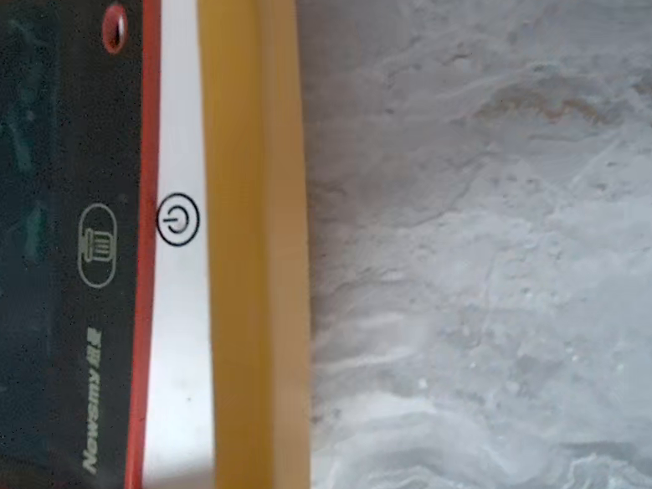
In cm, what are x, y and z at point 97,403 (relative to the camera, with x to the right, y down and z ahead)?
(-7.4, 4.8, 17.1)

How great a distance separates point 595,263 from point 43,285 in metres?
0.161

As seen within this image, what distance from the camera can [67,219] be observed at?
16.2 cm

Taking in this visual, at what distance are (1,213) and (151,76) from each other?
0.207 feet

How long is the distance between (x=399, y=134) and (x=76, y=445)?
0.137m

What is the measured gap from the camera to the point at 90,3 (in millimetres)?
156

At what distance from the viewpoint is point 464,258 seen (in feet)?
0.550

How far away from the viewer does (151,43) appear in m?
0.156

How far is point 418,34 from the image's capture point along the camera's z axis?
0.171m

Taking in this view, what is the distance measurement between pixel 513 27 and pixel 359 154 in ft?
0.172

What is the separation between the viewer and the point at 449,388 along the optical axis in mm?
167

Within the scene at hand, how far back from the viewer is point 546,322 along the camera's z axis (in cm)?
16.4

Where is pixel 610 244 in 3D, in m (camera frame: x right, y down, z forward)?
(0.075, 0.001, 0.162)

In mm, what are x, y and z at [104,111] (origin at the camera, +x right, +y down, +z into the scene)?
(-65, -36, 157)

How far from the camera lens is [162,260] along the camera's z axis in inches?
6.37

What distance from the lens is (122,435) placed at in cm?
17.0

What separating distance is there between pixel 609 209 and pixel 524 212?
2.1cm

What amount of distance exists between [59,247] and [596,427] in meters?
0.161
